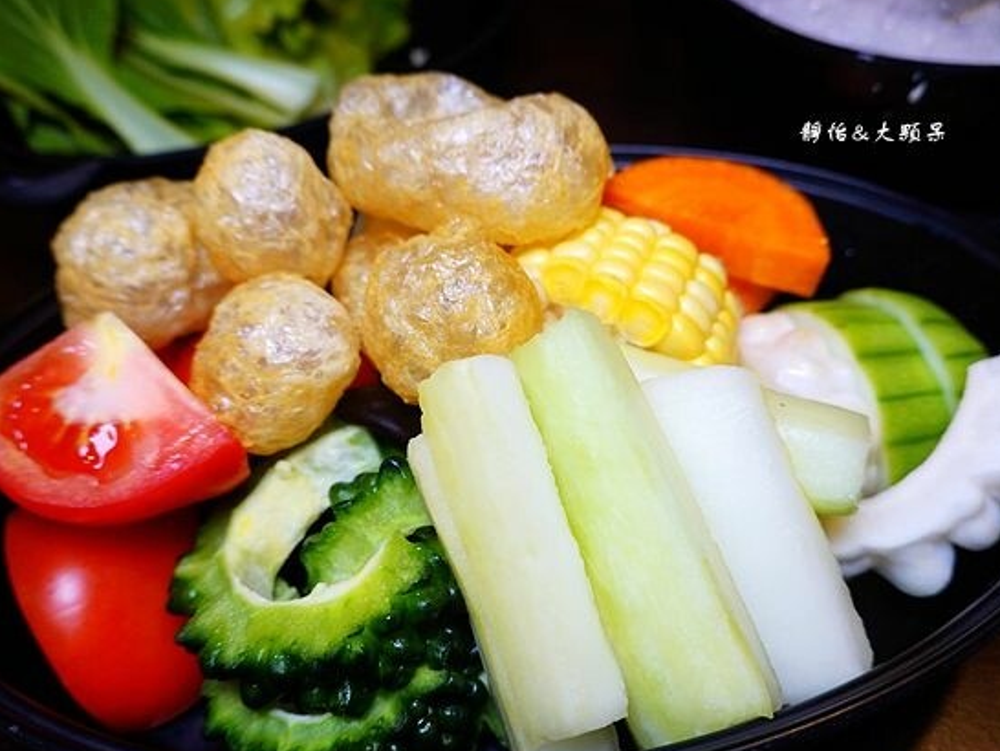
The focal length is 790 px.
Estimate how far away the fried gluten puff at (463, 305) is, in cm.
17.0
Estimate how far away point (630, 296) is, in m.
0.164
